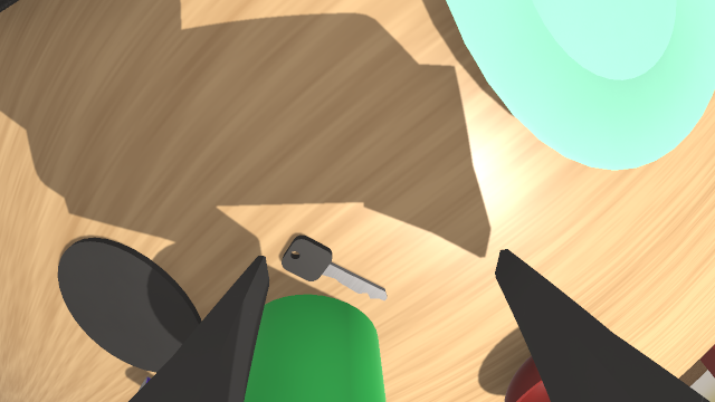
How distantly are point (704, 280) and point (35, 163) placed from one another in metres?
0.478

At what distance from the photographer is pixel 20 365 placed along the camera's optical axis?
7.67 inches

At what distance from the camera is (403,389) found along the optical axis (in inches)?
7.51

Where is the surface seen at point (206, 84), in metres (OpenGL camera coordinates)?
(-0.056, 0.043, -0.113)

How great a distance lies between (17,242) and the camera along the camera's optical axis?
0.450 feet

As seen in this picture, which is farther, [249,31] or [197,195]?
[197,195]

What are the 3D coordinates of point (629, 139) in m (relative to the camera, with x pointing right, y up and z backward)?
(0.118, 0.027, -0.114)

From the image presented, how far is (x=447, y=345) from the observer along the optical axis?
0.574 feet

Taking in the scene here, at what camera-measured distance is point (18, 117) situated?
0.108 m

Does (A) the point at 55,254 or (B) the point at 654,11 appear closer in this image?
(B) the point at 654,11

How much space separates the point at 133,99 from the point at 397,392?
0.699 feet

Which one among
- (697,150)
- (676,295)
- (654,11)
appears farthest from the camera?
(676,295)

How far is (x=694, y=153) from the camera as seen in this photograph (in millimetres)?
133

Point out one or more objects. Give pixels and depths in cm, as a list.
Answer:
- coaster (125, 302): 15.0 cm
- key (322, 264): 14.3 cm

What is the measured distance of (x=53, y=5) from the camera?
3.54 inches

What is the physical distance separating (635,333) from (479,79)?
9.54 inches

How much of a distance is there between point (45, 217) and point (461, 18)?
8.51 inches

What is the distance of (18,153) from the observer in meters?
0.116
